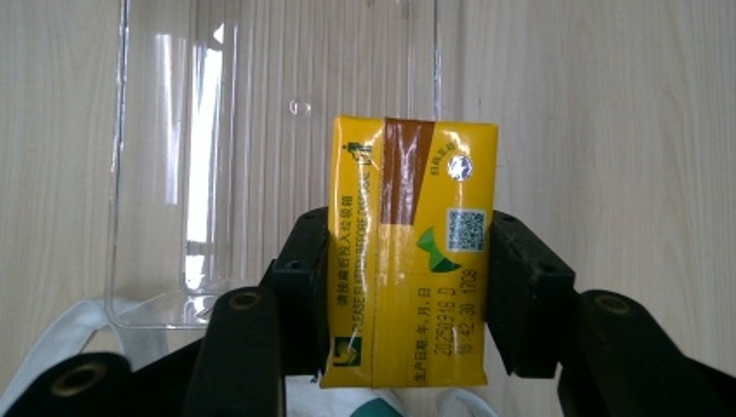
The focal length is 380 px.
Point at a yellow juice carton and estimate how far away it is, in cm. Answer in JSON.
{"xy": [412, 181], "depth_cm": 7.7}
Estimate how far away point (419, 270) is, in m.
0.082
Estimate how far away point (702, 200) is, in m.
0.277
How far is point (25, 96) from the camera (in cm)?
24.7
